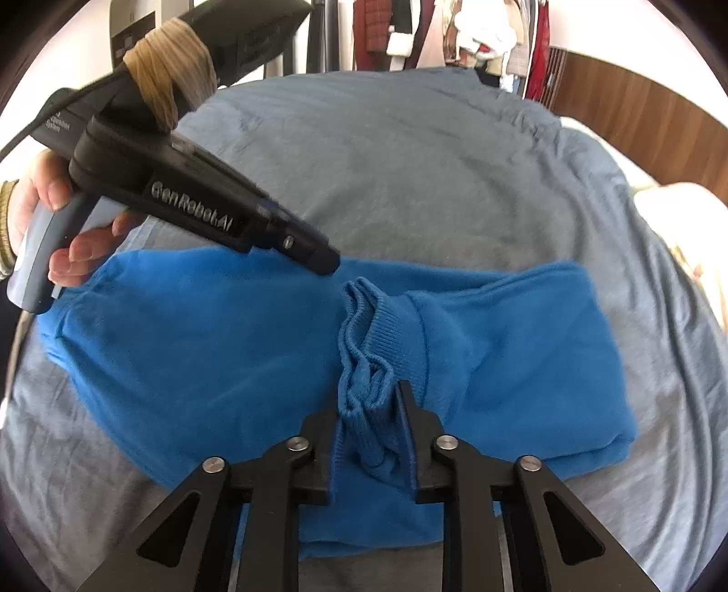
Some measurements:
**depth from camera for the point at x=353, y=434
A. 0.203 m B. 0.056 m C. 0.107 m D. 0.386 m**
C. 0.107 m

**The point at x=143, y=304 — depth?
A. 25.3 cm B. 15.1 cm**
B. 15.1 cm

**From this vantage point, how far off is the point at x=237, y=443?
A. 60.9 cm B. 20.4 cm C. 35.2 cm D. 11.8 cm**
D. 11.8 cm

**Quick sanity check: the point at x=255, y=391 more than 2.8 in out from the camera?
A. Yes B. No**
A. Yes

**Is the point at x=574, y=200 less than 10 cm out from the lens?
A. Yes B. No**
B. No

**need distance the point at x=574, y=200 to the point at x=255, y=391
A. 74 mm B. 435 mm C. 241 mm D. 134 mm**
B. 435 mm

